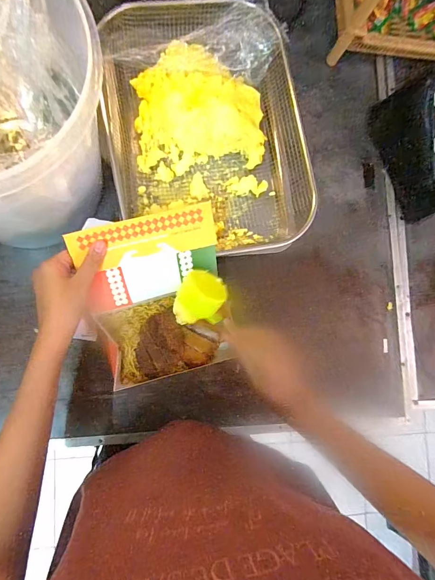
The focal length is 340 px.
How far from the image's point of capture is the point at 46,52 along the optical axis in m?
0.368

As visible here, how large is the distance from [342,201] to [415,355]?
10.88 inches

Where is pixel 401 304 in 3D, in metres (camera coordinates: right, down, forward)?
(0.297, 0.027, 0.581)

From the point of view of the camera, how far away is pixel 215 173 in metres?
0.557

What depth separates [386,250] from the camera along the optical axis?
59.3 centimetres

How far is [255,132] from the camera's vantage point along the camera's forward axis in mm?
544

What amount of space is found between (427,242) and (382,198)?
0.329 feet

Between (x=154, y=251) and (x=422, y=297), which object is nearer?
(x=154, y=251)

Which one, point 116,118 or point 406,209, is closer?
point 116,118

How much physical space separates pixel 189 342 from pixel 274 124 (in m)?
0.366

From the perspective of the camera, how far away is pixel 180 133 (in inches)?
21.45

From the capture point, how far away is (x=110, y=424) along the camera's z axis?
45.1cm

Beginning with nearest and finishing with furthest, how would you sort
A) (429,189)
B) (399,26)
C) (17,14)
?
(17,14) < (429,189) < (399,26)

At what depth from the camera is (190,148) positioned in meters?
0.550

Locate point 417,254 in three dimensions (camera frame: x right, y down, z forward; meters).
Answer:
(0.326, -0.054, 0.596)

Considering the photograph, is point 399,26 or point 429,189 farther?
point 399,26

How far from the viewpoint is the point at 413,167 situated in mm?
591

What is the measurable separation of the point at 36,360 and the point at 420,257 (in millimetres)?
594

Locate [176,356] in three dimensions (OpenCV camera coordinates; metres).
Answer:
(-0.055, 0.089, 0.437)

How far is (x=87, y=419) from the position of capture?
0.446 m

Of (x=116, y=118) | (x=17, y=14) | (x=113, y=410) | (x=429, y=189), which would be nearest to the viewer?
(x=17, y=14)

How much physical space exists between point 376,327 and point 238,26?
0.499 metres

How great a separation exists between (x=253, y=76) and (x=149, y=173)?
0.713ft
